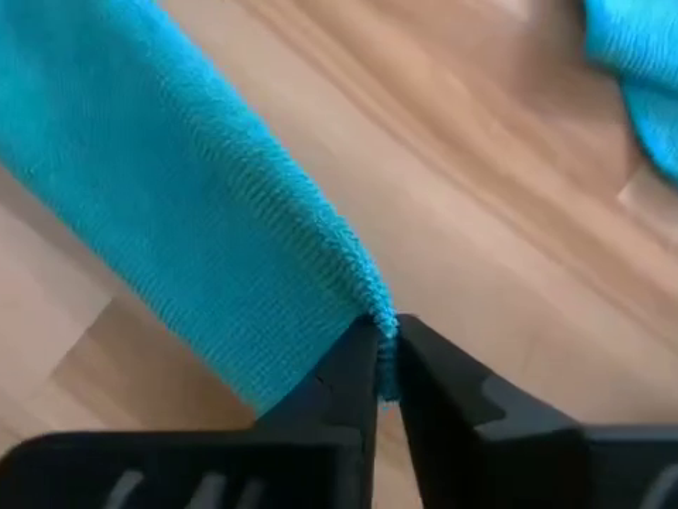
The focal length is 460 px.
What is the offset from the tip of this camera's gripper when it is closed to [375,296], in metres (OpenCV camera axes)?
(-0.003, -0.009, 0.002)

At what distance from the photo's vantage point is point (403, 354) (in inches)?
3.54

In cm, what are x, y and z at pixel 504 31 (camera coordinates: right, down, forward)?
(6.1, -8.1, 16.5)

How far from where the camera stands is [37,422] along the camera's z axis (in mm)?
146

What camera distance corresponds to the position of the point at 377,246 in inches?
6.13

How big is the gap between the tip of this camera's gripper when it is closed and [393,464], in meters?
0.064

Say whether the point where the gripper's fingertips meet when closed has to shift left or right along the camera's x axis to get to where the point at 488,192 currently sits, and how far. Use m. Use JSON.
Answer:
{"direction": "right", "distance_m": 0.040}

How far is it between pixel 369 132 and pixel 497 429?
0.401 feet

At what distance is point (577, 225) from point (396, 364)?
3.97 inches

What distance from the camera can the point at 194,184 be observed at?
142mm

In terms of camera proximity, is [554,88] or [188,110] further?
[554,88]

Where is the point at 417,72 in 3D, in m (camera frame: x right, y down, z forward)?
(0.028, -0.065, 0.163)

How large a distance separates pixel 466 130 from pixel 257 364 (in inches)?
4.17

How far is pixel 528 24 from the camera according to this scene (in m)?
0.166

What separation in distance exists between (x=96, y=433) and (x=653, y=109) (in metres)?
0.193

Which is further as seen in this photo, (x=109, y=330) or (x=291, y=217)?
(x=109, y=330)

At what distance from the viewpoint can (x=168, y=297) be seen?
0.146m

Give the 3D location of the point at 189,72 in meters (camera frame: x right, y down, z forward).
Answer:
(-0.046, -0.056, 0.142)

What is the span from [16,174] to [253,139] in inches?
3.32

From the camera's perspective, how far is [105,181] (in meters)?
0.149

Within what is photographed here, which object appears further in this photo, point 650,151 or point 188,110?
point 650,151

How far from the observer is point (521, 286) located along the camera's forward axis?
15.6 centimetres

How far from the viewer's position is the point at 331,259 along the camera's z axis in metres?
0.123

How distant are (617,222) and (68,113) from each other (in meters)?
0.191

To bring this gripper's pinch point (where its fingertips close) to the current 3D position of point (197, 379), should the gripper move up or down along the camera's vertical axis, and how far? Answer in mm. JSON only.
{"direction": "down", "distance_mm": 22}
